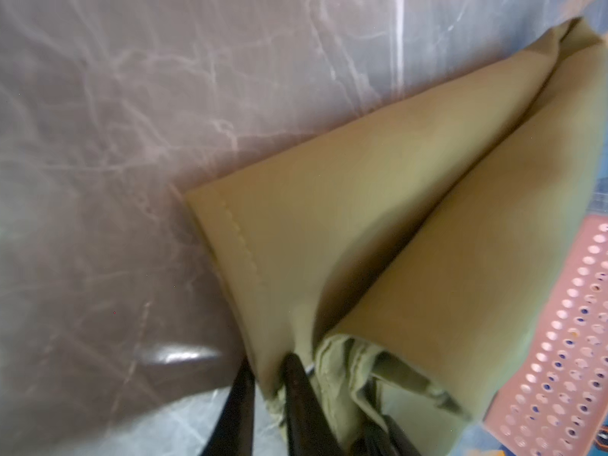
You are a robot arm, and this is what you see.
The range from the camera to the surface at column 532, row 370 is 38.4cm.
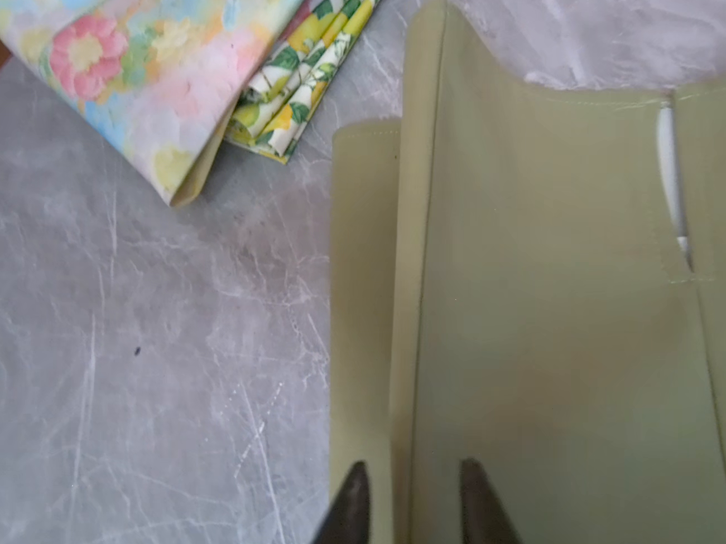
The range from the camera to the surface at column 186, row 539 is 17.3cm.
